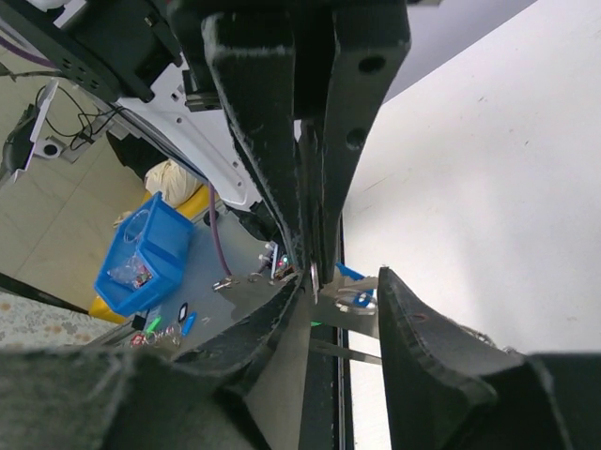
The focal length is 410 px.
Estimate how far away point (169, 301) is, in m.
0.830
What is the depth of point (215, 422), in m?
0.051
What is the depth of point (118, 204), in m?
2.805
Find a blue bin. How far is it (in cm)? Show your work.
Location: (155, 232)
Edge pixels: (104, 299), (185, 218)
Span in the image = √((185 − 104)² + (299 − 218)²) = 115 px
Actual span ≈ 24.2 cm
Depth = focal length × actual span ÷ span in the image = 410 × 24.2 ÷ 115 = 86.3 cm
